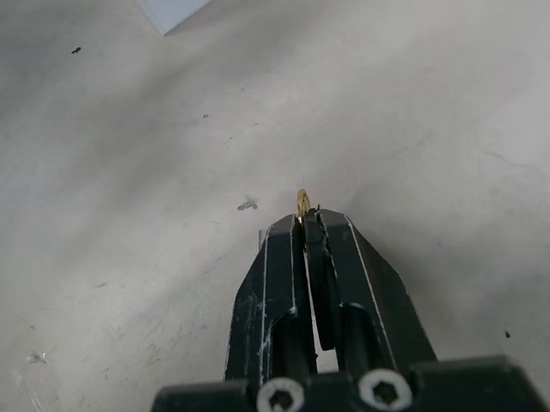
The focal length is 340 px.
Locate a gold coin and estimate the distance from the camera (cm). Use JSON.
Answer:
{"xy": [301, 202], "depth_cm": 11.5}

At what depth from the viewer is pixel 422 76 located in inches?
5.68

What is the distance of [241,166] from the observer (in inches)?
5.61

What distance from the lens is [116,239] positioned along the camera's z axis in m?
0.139

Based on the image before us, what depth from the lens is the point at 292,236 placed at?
79 mm

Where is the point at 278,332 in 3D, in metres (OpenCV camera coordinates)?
(0.001, 0.023, 0.061)

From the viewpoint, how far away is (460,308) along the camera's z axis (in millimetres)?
108

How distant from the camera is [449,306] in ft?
0.357

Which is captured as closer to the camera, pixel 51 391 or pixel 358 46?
pixel 51 391

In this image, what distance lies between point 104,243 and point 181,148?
0.169 ft

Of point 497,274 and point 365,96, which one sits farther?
point 365,96

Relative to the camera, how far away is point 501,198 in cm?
12.0

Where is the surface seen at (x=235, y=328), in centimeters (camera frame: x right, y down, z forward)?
(-0.7, 2.3, 6.3)

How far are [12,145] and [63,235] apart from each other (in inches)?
2.51

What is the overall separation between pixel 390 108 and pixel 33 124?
0.566 ft

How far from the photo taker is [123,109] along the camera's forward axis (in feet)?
0.540

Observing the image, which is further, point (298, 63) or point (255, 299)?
point (298, 63)

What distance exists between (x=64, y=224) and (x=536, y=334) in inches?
7.01
